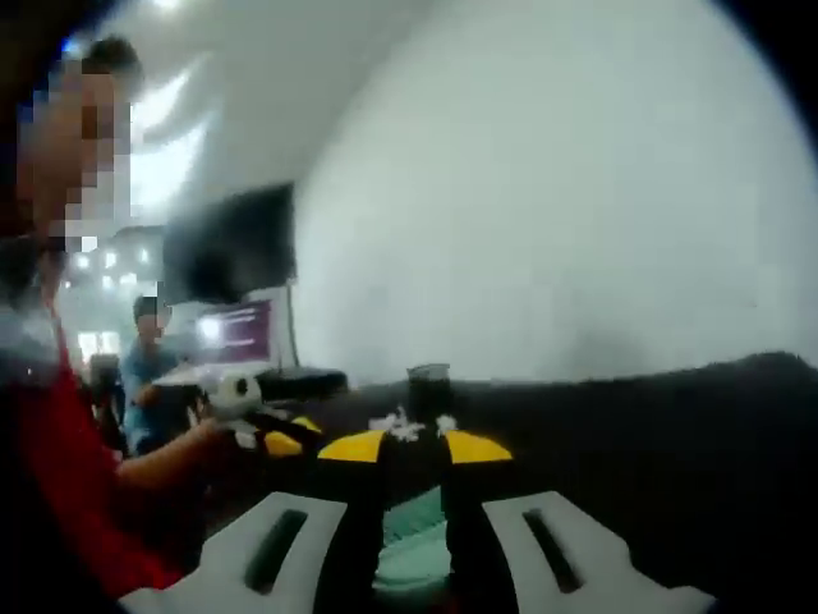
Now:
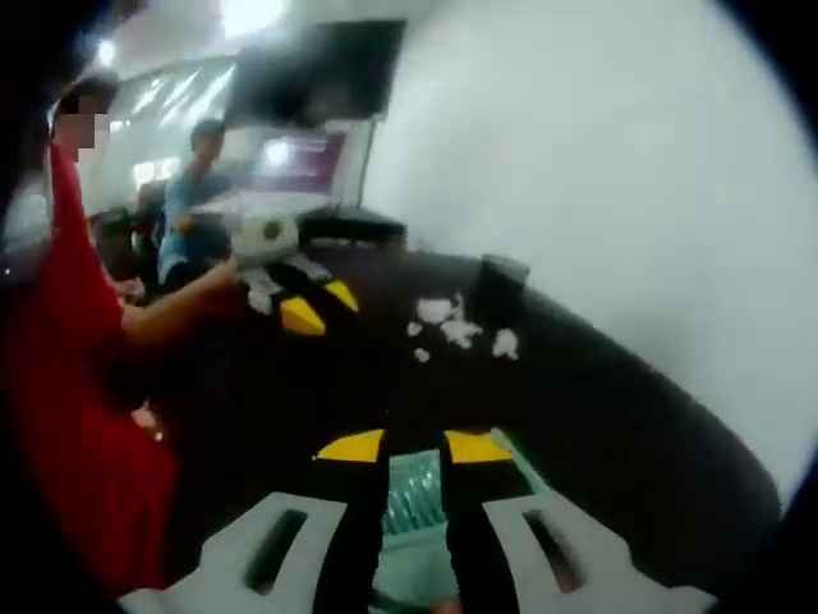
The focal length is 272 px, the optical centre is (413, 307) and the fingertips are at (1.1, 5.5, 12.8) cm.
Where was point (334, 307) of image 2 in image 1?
[304, 434]
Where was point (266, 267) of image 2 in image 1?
[243, 417]
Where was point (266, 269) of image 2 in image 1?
[243, 418]
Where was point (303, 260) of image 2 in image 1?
[269, 409]
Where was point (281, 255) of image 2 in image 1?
[252, 406]
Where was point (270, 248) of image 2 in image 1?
[242, 401]
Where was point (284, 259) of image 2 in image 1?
[254, 409]
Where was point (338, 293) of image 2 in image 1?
[305, 424]
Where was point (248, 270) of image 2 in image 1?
[228, 420]
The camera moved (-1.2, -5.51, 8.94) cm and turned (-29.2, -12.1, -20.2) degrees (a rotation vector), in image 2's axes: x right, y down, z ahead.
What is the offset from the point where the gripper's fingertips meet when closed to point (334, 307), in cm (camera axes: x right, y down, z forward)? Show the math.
In image 1: (304, 434)
Lens distortion: too large to triangulate
Depth ≈ 25.7 cm
Right of the camera ≈ -7.7 cm
Down from the camera ≈ 0.0 cm
From the fingertips = (right, down, depth) − fingertips = (-7.7, 0.0, 25.7) − (1.1, 5.5, 12.8) = (-8.8, -5.5, 12.9) cm
Between the fingers? no
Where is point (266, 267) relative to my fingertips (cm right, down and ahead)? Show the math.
In image 1: (243, 417)
Lens distortion: too large to triangulate
Depth ≈ 27.2 cm
Right of the camera ≈ -16.5 cm
Down from the camera ≈ -4.5 cm
From the fingertips = (right, down, depth) − fingertips = (-16.5, -4.5, 27.2) − (1.1, 5.5, 12.8) = (-17.6, -10.0, 14.4) cm
Between the fingers? no
